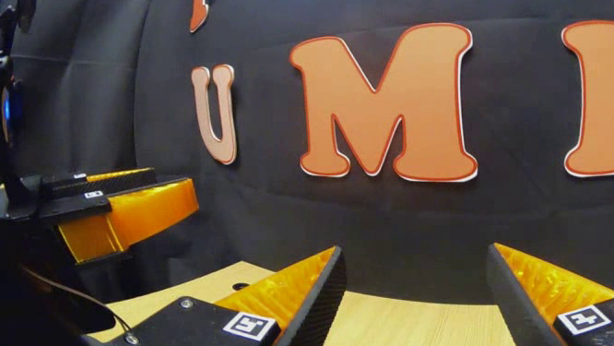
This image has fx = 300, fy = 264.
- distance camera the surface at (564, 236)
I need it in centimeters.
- 38.9 centimeters.
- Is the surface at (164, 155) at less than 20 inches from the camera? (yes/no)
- No.
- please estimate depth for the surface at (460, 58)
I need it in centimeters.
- 40.3 centimeters.
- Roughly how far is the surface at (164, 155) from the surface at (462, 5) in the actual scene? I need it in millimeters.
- 1026 millimeters.
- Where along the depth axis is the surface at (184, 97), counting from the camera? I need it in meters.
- 0.851 meters.
